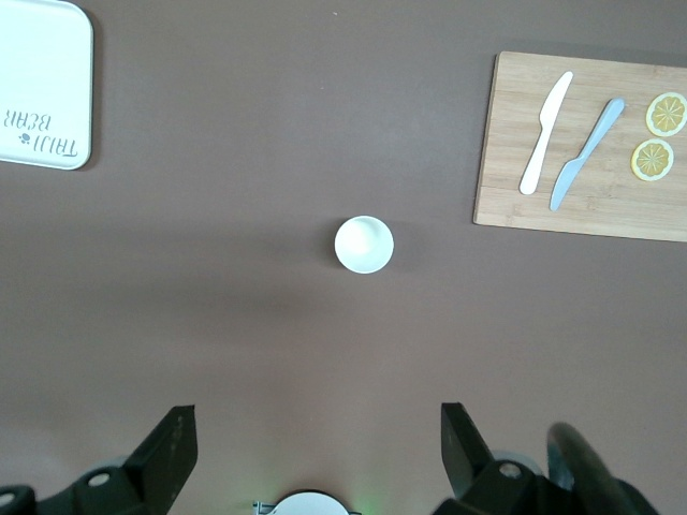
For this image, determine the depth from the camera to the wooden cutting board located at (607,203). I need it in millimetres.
Roughly 605 mm.
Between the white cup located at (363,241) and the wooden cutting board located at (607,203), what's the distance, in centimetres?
Roughly 36 cm.
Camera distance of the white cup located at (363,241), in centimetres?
Roughly 61 cm.
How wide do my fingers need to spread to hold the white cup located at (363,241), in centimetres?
Roughly 8 cm.
